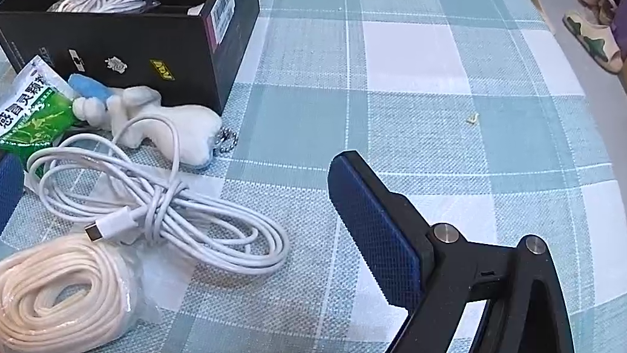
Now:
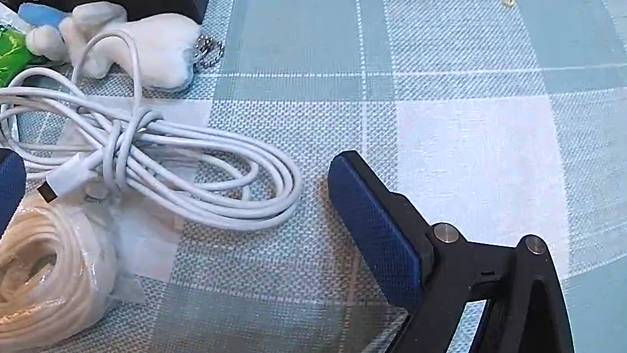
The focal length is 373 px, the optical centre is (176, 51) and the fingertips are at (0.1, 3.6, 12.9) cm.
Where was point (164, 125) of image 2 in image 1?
[190, 193]
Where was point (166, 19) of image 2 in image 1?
[196, 110]
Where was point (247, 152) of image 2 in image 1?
[250, 220]
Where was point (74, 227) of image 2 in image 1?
[113, 262]
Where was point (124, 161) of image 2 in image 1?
[162, 217]
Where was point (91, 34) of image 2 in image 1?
[132, 112]
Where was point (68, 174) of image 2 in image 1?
[115, 221]
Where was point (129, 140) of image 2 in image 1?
[168, 202]
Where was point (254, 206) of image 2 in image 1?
[254, 258]
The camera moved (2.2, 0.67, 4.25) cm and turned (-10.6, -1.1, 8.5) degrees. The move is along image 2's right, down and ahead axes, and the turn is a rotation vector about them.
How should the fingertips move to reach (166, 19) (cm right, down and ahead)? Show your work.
In image 1: (196, 110)
Lens distortion: small
Corrected for the turn = (196, 110) rotated by (10.6, 1.1, -8.5) degrees = (206, 37)
Parallax in x = 206 - 166 = 40 px
Pixels from centre = 206 - 176 = 30 px
Depth = (focal length * move right - pixels from centre * move ahead) / parallax = (373 * 2.2 - 30 * 4.25) / 40 = (820.6 - 127.5) / 40 = 693.1 / 40 = 17.3 cm
Right of the camera = (x - centre x) * depth / focal length = (166 - 176) * 17.3 / 373 = -0.5 cm
Down from the camera = (y - centre y) * depth / focal length = (19 - 51) * 17.3 / 373 = -1.5 cm
Offset = (right, down, depth) - fingertips = (-0.5, -1.5, 17.3) - (0.1, 3.6, 12.9) = (-0.6, -5.1, 4.4) cm
If I closed now, would that point be between the fingertips? no
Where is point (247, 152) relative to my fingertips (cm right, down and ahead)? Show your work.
In image 1: (250, 220)
Lens distortion: too large to triangulate
Estimated depth ≈ 12.8 cm
Right of the camera = (x - centre x) * depth / focal length = (247 - 176) * 12.8 / 373 = 2.4 cm
Down from the camera = (y - centre y) * depth / focal length = (152 - 51) * 12.8 / 373 = 3.5 cm
Offset = (right, down, depth) - fingertips = (2.4, 3.5, 12.8) - (0.1, 3.6, 12.9) = (2.3, -0.1, -0.1) cm
If I closed now, would that point be between the fingertips? maybe
